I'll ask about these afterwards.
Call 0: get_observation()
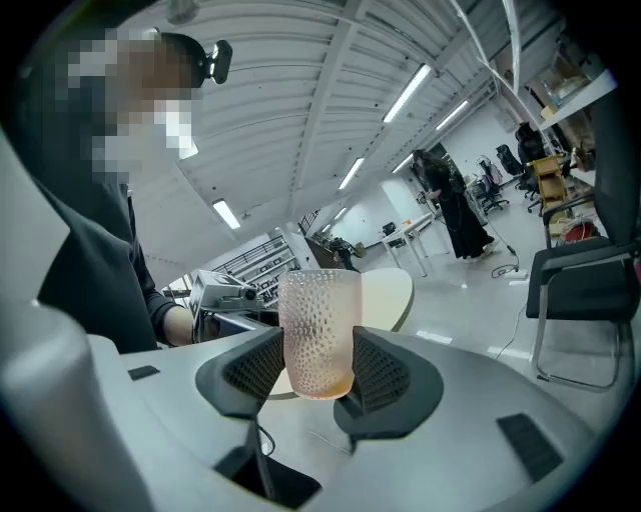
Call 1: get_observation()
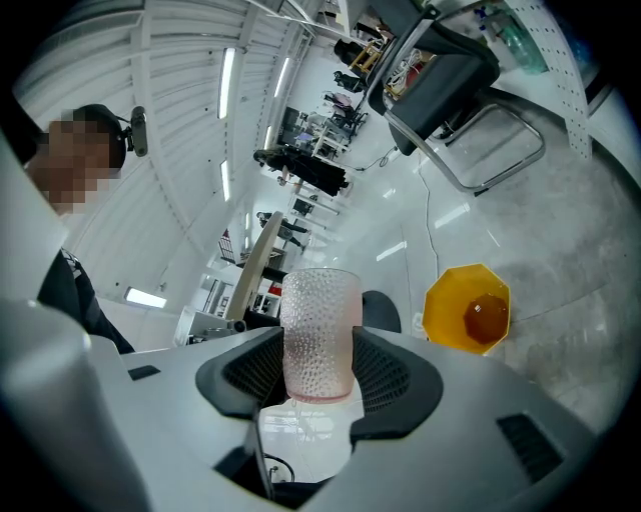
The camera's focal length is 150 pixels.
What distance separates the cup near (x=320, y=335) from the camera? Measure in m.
Depth: 0.10 metres.
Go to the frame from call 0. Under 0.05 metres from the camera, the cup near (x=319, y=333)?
nope
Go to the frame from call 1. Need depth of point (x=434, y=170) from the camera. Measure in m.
Approximately 0.75 metres.
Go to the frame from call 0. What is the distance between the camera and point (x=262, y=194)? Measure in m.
I'd say 3.16 metres.
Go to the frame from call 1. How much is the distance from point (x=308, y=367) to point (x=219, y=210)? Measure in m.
Just about 5.14 metres.
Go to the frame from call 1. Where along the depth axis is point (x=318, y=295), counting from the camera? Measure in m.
Looks like 0.10 metres.
